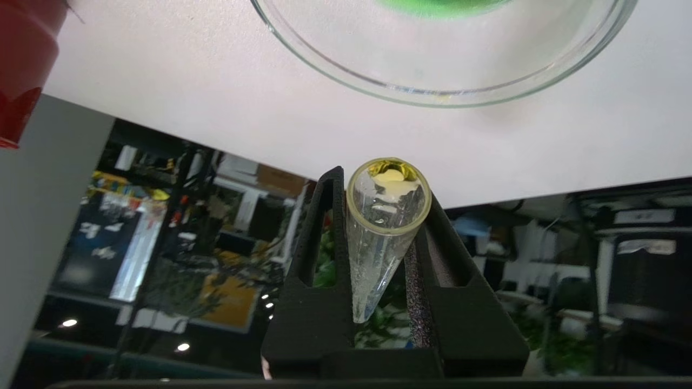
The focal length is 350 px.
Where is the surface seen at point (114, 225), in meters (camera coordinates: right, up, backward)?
(-1.916, -0.282, -2.904)

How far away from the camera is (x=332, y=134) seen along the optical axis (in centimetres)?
30.2

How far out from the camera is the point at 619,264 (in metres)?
0.287

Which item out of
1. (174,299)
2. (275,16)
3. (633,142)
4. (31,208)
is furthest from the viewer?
(174,299)

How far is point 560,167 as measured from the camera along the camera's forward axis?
0.240m

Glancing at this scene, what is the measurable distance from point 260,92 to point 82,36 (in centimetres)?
13.0

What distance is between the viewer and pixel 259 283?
3178 millimetres

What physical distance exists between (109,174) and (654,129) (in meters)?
2.266

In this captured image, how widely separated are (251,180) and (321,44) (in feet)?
8.796

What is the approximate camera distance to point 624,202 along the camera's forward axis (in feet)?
0.920

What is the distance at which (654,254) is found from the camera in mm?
264

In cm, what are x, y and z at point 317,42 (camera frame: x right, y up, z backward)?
(-0.8, 5.0, -11.7)

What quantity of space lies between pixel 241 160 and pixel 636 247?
8.515 ft

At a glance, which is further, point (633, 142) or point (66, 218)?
point (66, 218)

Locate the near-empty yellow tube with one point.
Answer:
(385,226)

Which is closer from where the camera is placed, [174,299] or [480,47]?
[480,47]

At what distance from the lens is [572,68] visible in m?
0.090

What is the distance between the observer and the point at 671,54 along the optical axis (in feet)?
0.410
